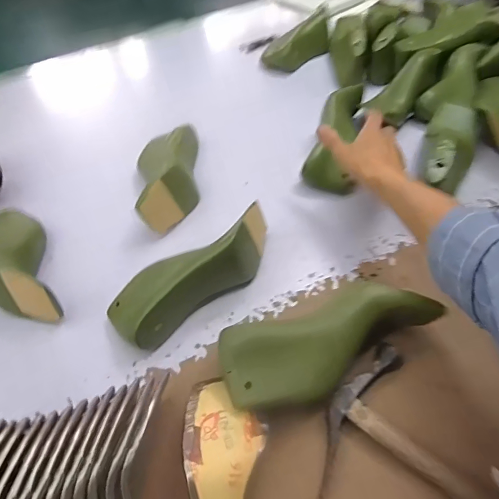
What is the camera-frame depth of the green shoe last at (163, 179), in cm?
59.3
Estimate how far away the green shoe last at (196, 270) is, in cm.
46.9
